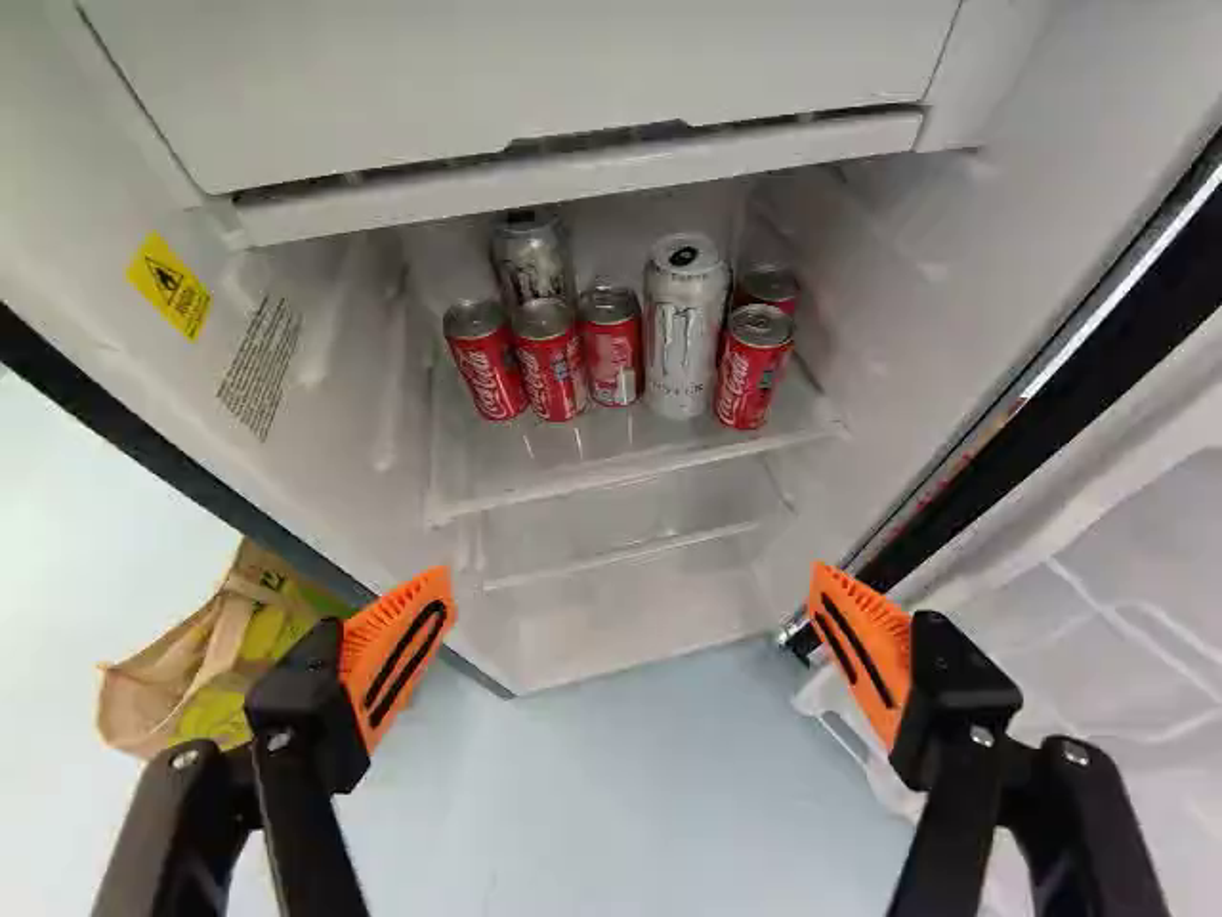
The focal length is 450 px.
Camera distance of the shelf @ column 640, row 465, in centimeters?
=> 41.4 centimeters.
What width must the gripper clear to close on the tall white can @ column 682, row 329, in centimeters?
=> 6.2 centimeters.
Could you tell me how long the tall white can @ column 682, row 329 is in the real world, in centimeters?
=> 15.6 centimeters.
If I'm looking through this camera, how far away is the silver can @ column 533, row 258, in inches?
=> 14.8 inches.
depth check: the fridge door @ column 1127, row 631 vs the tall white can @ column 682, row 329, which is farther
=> The tall white can.
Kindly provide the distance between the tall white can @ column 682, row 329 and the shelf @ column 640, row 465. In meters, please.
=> 0.124 meters.
